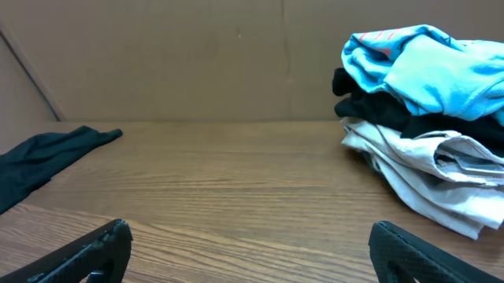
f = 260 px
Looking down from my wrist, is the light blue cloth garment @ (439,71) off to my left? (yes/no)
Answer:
No.
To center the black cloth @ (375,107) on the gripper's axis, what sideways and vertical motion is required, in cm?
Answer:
17.7 cm to the right, 3.6 cm down.
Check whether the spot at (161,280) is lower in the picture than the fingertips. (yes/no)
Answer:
Yes.
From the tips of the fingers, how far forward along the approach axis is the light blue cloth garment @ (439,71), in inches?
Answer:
8.4 in.
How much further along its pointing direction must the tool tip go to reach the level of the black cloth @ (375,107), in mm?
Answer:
279 mm.
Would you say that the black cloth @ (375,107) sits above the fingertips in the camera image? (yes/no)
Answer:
Yes.
